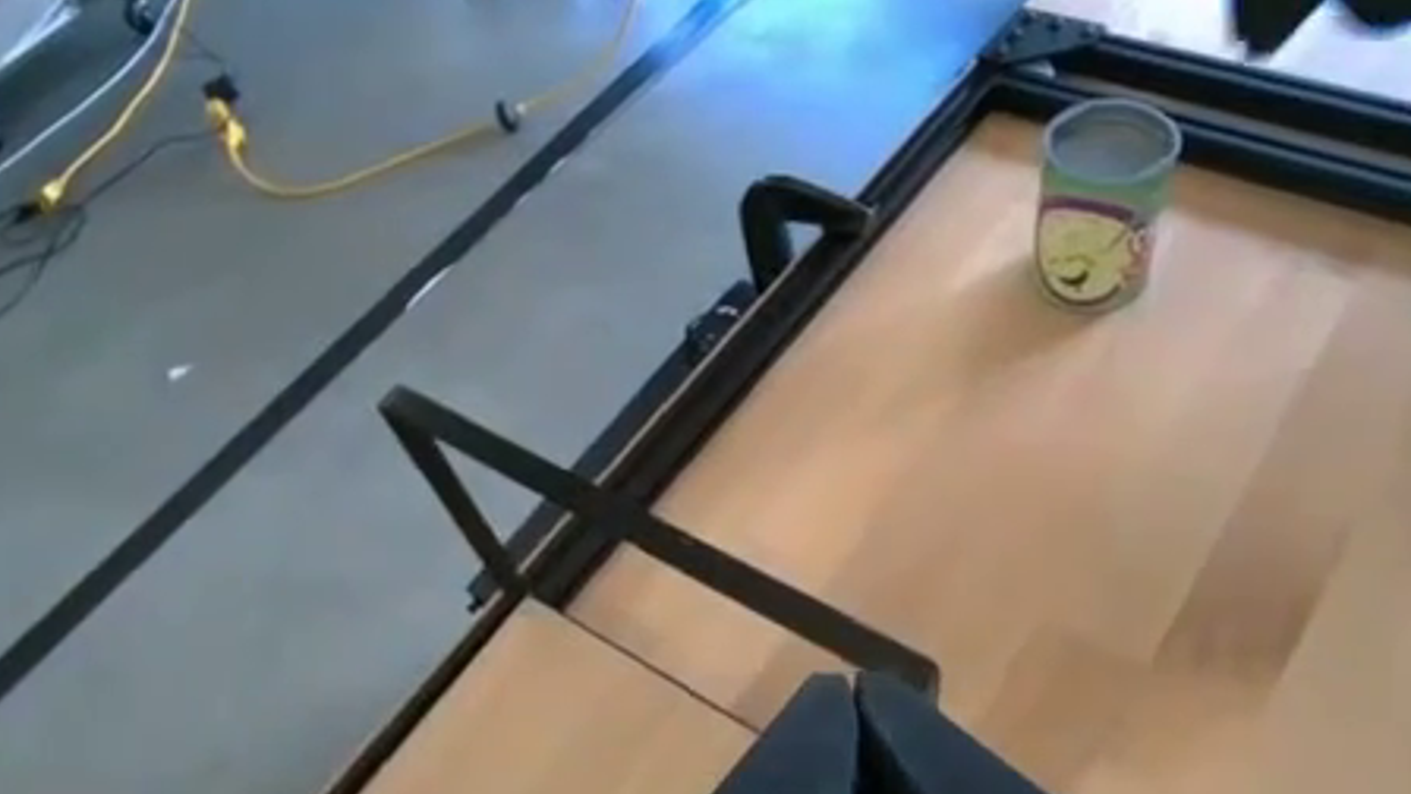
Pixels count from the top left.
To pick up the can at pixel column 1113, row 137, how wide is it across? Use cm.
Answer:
5.6 cm.
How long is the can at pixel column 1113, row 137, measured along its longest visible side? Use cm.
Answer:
10.5 cm.
